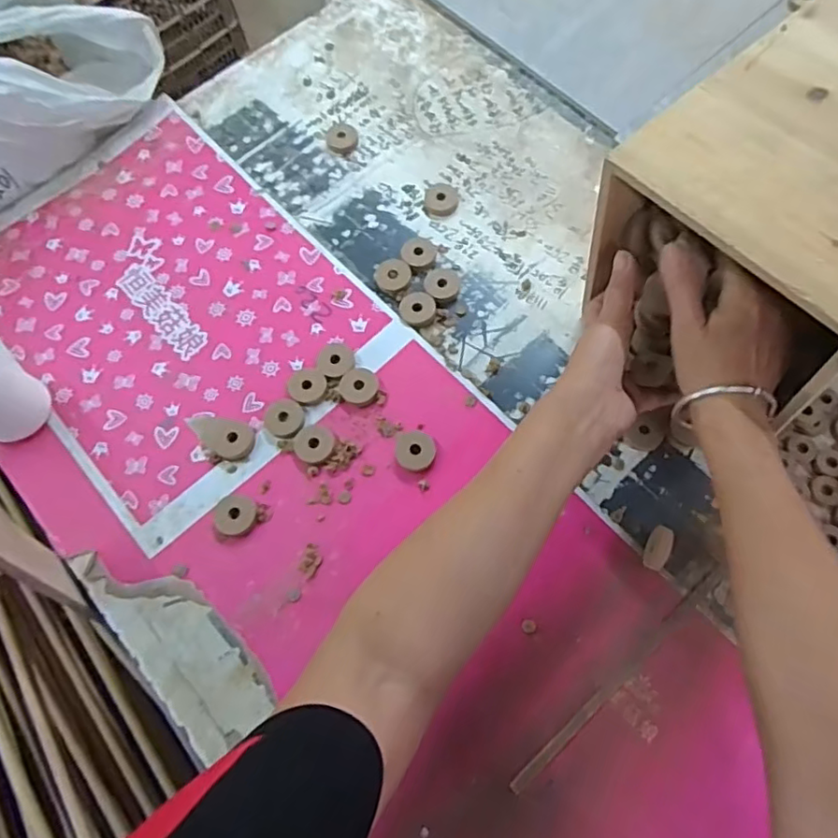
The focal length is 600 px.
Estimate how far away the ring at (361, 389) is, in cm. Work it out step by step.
Edge pixels: (336, 387), (380, 387)
Physical size ≈ 4.1 cm
Size in pixels = 380 - 336 = 44 px
Distance = focal length · physical size / size in pixels = 600 · 4.1 / 44 = 55.9 cm
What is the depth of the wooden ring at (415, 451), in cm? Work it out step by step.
Edge pixels: (415, 429), (415, 473)
Physical size ≈ 3.9 cm
Size in pixels = 473 - 429 = 44 px
Distance = focal length · physical size / size in pixels = 600 · 3.9 / 44 = 53.2 cm
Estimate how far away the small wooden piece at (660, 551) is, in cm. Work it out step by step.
Edge pixels: (667, 527), (650, 569)
Physical size ≈ 3.7 cm
Size in pixels = √((667 - 650)² + (569 - 527)²) = 45 px
Distance = focal length · physical size / size in pixels = 600 · 3.7 / 45 = 49.3 cm
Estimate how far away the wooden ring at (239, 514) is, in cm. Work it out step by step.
Edge pixels: (213, 516), (259, 516)
Physical size ≈ 3.9 cm
Size in pixels = 259 - 213 = 46 px
Distance = focal length · physical size / size in pixels = 600 · 3.9 / 46 = 50.9 cm
